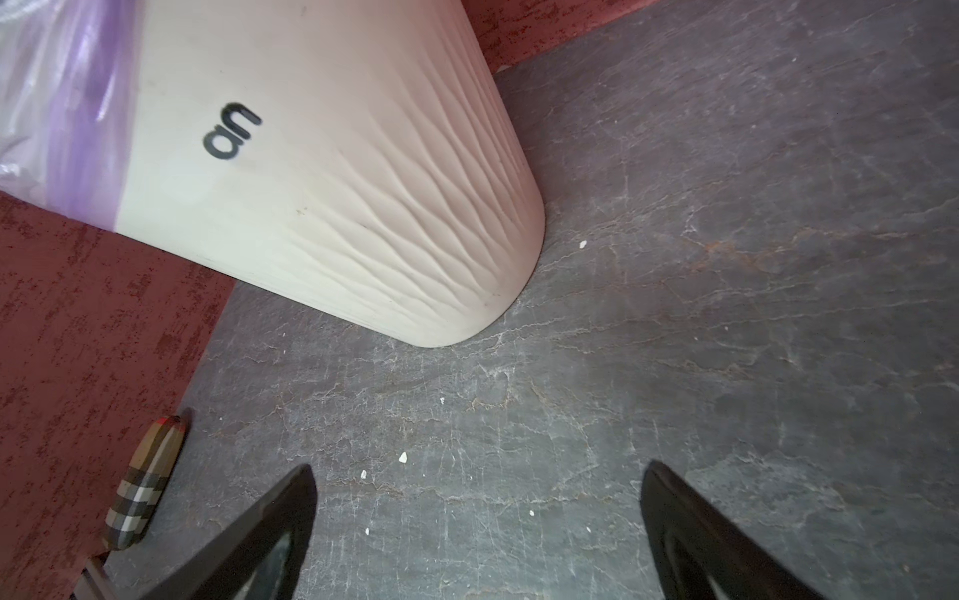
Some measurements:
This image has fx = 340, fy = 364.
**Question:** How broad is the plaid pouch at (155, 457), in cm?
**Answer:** 5.6

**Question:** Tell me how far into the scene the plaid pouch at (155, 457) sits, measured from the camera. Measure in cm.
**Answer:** 47.6

